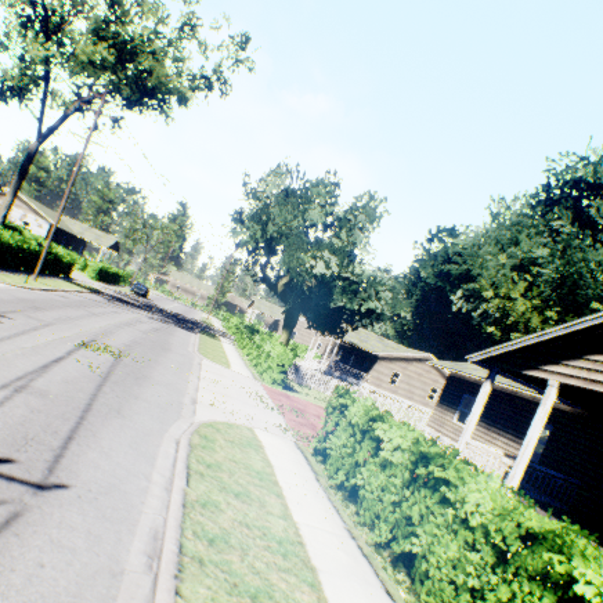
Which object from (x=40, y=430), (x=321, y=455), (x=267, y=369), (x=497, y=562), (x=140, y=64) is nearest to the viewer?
(x=497, y=562)

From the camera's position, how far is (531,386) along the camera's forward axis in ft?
48.5

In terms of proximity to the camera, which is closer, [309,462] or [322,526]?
[322,526]

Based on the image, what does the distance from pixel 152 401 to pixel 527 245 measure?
57.2 metres

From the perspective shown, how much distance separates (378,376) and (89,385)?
40.1m

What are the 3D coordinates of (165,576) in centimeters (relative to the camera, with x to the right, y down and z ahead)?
(-145, 294, 438)

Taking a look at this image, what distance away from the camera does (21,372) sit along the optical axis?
938cm

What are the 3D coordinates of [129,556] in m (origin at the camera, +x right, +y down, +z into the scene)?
(-1.94, 2.89, 4.66)

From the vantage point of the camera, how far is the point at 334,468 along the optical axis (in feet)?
34.3

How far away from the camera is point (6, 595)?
138 inches

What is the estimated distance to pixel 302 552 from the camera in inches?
240

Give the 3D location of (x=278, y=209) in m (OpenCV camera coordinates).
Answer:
(-1.44, -5.52, 28.47)

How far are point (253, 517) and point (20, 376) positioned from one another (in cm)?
601

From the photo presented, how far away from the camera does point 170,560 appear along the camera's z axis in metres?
4.69

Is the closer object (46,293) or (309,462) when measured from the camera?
(309,462)

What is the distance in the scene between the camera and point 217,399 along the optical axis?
1453 cm

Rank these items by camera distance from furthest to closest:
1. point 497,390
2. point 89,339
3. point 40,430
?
point 497,390 > point 89,339 > point 40,430

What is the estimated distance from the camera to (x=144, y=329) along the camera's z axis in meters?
25.4

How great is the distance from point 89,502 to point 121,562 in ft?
3.99

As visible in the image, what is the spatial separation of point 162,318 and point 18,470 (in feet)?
109

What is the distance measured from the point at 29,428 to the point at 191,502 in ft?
9.72

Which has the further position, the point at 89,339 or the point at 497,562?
the point at 89,339

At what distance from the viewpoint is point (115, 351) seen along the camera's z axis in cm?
1552
